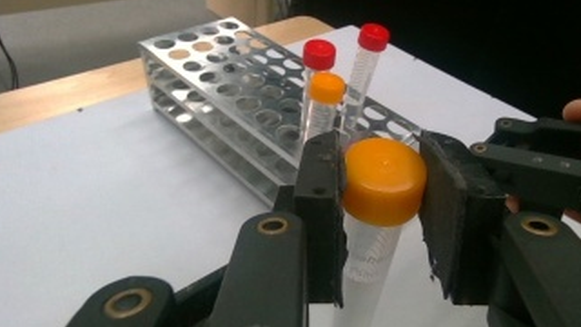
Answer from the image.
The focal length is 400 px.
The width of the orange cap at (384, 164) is 1.9 centimetres.
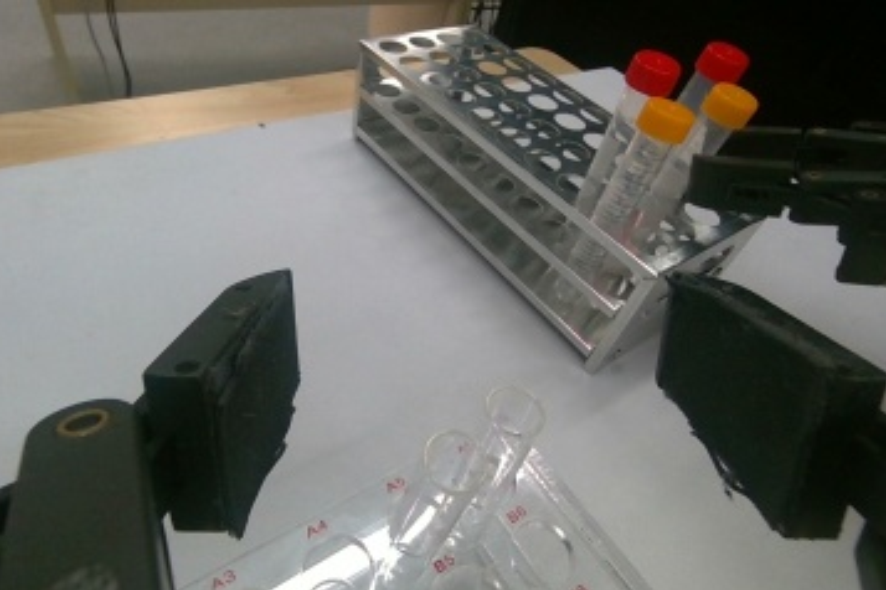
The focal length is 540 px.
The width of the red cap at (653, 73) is 2.0 centimetres.
